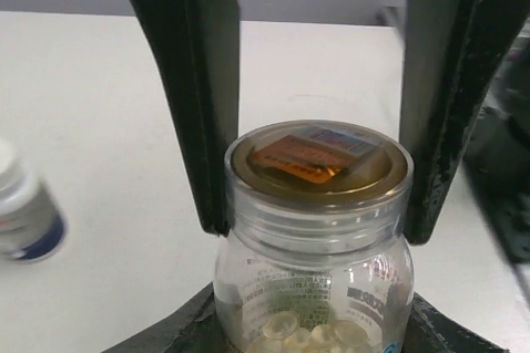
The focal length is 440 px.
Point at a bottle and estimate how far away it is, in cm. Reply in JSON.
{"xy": [314, 276], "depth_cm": 8.8}
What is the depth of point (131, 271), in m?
0.327
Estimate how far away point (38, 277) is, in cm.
31.3
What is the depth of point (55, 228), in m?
0.307
